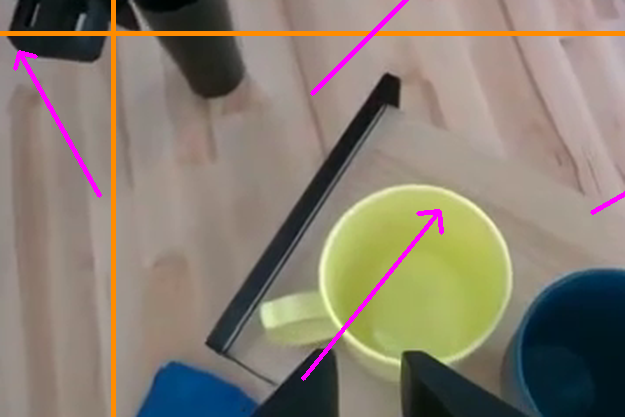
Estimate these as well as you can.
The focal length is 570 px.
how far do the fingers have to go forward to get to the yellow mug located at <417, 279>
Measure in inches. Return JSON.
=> {"estimate_in": 8.5}
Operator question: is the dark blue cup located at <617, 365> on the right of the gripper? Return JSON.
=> {"estimate": true}
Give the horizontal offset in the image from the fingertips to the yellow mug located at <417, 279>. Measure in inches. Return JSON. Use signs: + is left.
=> {"left_in": -1.6}
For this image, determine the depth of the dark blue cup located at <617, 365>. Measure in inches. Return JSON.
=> {"estimate_in": 11.3}
